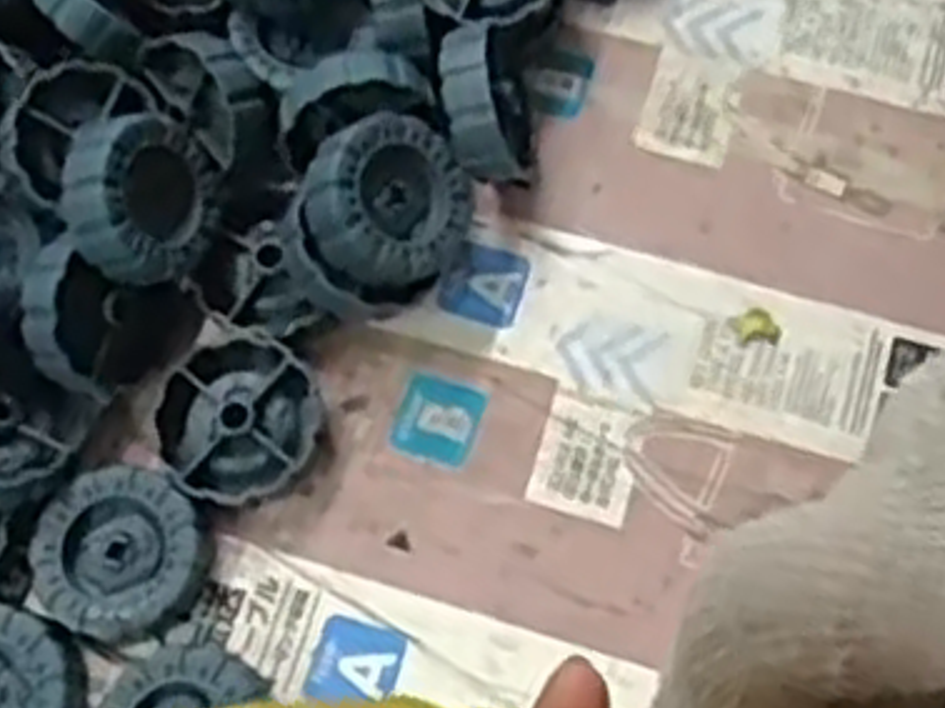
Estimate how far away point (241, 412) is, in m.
0.354
